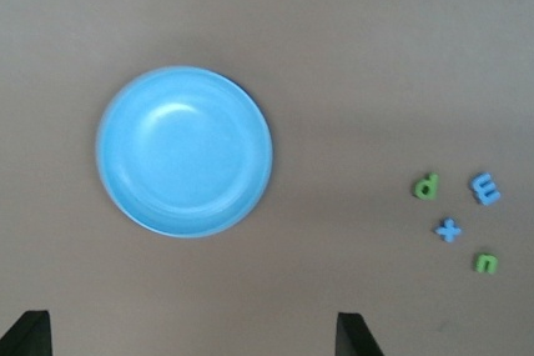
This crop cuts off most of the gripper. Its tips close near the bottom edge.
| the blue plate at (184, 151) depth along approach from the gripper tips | 42.1 centimetres |
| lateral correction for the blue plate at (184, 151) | left |
